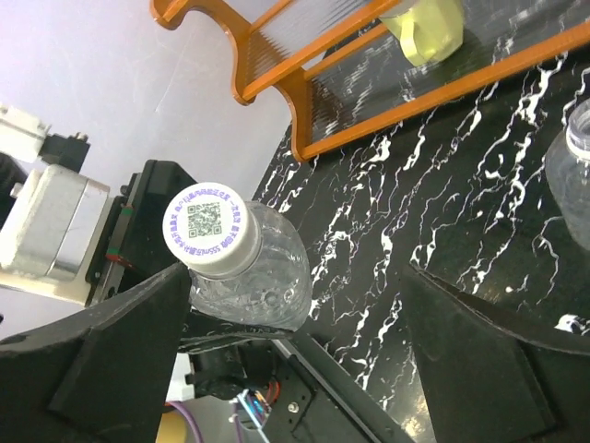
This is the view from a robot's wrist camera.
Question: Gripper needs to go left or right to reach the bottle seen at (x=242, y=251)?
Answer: left

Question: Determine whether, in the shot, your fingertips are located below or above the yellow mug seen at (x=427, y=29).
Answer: below

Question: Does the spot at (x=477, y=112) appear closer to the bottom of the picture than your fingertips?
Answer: no

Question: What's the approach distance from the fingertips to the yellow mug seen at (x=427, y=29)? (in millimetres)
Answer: 362

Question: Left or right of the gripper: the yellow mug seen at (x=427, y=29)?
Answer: right

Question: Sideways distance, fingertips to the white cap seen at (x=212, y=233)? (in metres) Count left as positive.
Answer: 0.026

